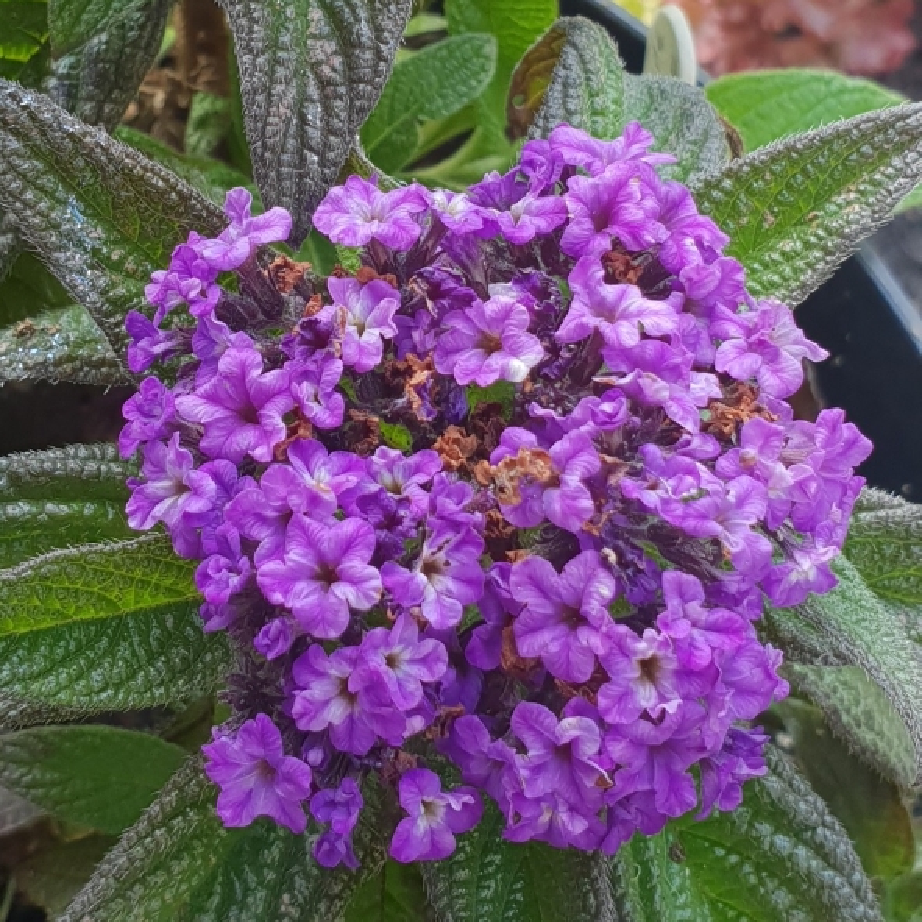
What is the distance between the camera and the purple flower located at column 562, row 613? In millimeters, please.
around 111 mm

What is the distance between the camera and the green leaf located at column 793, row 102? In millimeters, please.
around 199 mm

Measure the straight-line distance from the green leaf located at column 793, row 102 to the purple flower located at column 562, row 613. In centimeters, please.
around 11.1 cm

